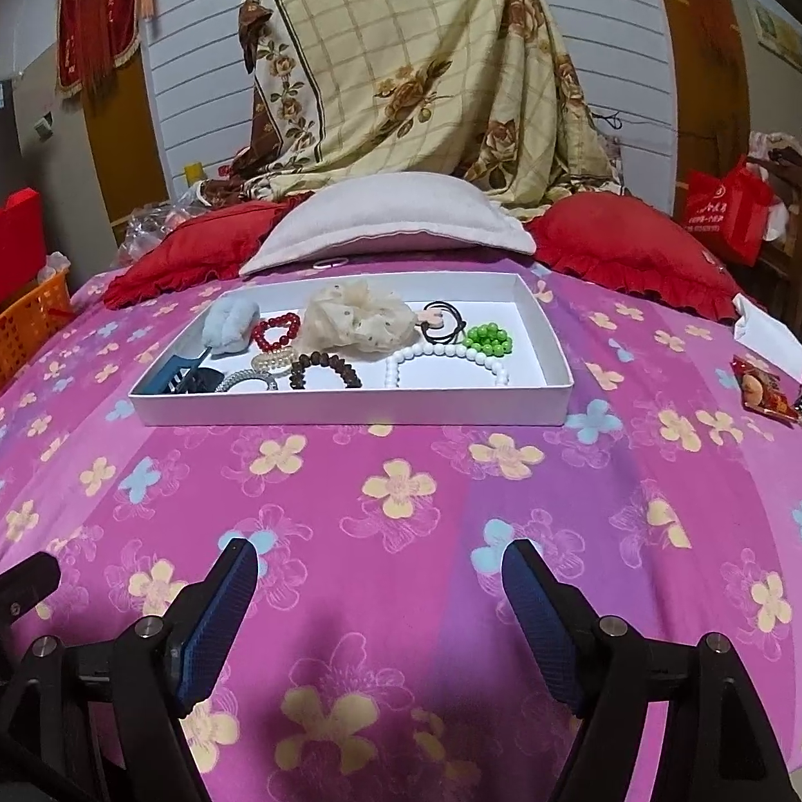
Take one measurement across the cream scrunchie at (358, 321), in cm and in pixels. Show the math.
Real size: about 9.9 cm
Opposite edges: (302, 316), (416, 316)
Apparent size = 416 - 302 = 114 px
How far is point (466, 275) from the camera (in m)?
0.39
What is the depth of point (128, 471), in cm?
26.3
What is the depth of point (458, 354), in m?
0.32
